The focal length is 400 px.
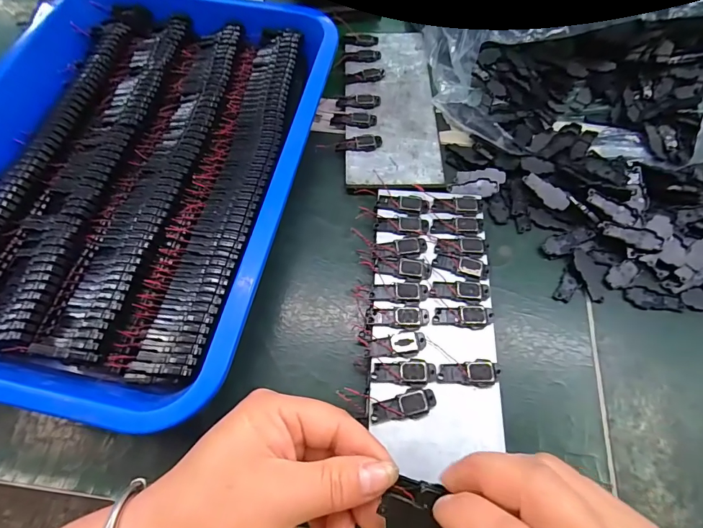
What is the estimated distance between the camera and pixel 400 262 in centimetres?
28.2

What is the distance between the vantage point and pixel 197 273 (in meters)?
0.263

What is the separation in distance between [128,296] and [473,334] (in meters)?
0.223

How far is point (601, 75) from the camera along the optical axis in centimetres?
38.7

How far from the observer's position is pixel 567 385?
0.869ft

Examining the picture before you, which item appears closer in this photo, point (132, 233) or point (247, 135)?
point (132, 233)

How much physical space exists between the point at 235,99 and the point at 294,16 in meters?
0.096

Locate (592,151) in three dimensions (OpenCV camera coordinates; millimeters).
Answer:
(202, -94, 339)

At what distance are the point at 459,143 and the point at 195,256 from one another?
0.237m

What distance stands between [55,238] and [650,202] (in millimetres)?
432

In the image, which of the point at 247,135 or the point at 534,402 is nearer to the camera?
the point at 534,402

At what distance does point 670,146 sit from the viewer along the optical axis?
0.342 m

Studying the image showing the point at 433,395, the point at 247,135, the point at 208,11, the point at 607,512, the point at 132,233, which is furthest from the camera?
the point at 208,11

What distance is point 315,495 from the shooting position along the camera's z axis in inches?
6.82

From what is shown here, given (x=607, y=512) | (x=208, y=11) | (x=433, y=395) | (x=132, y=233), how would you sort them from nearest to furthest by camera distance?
(x=607, y=512) → (x=433, y=395) → (x=132, y=233) → (x=208, y=11)

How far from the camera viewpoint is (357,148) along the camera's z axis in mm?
341

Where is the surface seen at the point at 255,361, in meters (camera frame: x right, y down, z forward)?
(-0.064, 0.065, 0.268)

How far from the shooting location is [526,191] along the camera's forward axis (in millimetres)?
326

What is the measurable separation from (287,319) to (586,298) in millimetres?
214

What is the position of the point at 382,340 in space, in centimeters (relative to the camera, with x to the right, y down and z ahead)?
(2.0, 4.8, 25.8)

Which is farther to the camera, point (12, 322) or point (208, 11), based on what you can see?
point (208, 11)

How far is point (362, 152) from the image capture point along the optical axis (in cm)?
34.0

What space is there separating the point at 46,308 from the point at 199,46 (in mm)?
262
